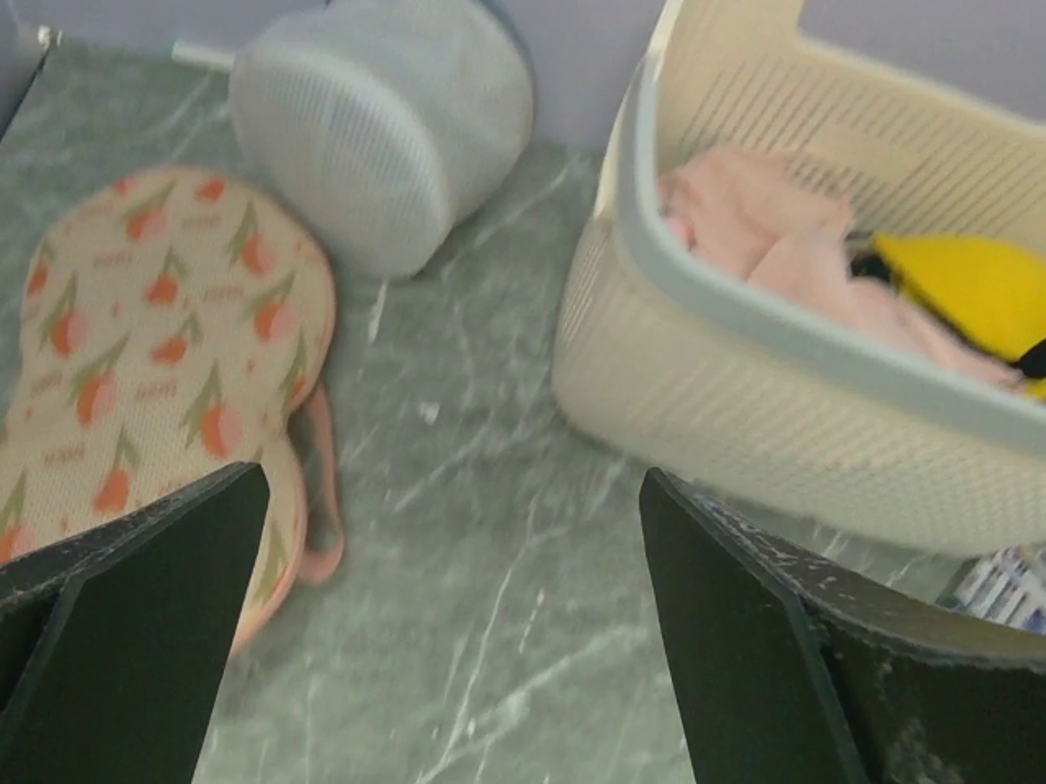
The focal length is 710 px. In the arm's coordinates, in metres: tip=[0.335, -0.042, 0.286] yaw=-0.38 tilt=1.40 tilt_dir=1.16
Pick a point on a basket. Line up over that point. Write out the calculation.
Basket: pixel (729, 387)
Going straight down, the gripper lands at: (369, 667)
Error right in the picture ~ 0.166 m
Error up in the picture ~ 0.123 m
Picture right, in the arm's axes = (cos(yaw), sin(yaw)) = (cos(-0.38), sin(-0.38)) = (0.929, -0.371)
Picture up, in the arm's axes = (-sin(yaw), cos(yaw)) = (0.371, 0.929)
Move = error right * picture right + error up * picture up = 0.166 * (0.929, -0.371) + 0.123 * (0.371, 0.929) = (0.200, 0.053) m
Target = tip + move = (0.335, -0.042) + (0.200, 0.053) = (0.535, 0.011) m
Distance to move = sqrt(0.200**2 + 0.053**2) = 0.207 m
Lined up before the move (within 0.02 m)? 0.207 >= 0.02, so no
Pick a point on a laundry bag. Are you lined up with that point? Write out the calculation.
Laundry bag: pixel (383, 85)
Going straight down, the gripper lands at: (369, 667)
Error right in the picture ~ -0.025 m
Error up in the picture ~ 0.271 m
Picture right, in the arm's axes = (cos(yaw), sin(yaw)) = (cos(-0.38), sin(-0.38)) = (0.929, -0.371)
Picture up, in the arm's axes = (-sin(yaw), cos(yaw)) = (0.371, 0.929)
Move = error right * picture right + error up * picture up = -0.025 * (0.929, -0.371) + 0.271 * (0.371, 0.929) = (0.077, 0.261) m
Target = tip + move = (0.335, -0.042) + (0.077, 0.261) = (0.412, 0.219) m
Distance to move = sqrt(0.077**2 + 0.261**2) = 0.272 m
Lined up (within 0.02 m)? 0.272 >= 0.02, so no
